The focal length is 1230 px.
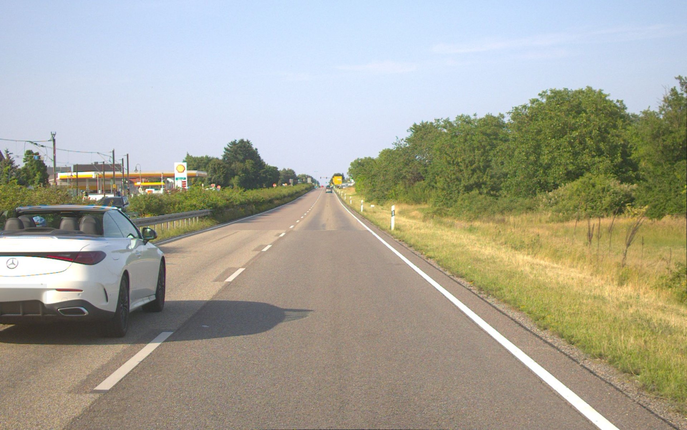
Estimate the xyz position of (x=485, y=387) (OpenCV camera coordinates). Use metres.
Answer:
(1.15, 1.39, 9.73)

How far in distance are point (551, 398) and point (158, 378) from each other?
3192mm

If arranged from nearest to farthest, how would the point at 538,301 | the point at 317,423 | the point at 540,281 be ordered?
1. the point at 317,423
2. the point at 538,301
3. the point at 540,281

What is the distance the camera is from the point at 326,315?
50.0 feet

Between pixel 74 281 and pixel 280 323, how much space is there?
3.92 meters

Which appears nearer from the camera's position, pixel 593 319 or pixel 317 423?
pixel 317 423

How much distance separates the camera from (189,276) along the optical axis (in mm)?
21877

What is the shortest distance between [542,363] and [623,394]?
1620 mm

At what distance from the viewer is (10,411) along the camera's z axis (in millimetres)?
8551

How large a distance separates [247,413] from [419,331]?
528 cm

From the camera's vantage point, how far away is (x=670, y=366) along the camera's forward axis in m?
10.8

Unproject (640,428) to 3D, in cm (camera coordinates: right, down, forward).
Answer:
(197, 142, 806)

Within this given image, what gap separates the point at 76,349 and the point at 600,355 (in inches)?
199

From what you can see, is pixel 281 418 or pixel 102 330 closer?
pixel 281 418

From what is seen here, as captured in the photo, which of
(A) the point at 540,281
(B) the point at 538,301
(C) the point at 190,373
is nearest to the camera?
(C) the point at 190,373

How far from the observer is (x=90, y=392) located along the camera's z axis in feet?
30.4

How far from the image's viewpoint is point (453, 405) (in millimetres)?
8913

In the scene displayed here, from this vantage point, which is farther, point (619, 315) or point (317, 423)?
point (619, 315)

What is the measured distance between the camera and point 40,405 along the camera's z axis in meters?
8.77

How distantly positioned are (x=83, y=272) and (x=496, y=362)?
3.82 metres

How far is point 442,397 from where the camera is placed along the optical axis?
9298 mm

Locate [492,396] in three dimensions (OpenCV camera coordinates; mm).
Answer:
(1142, 1391, 9228)

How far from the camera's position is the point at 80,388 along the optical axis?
31.1ft
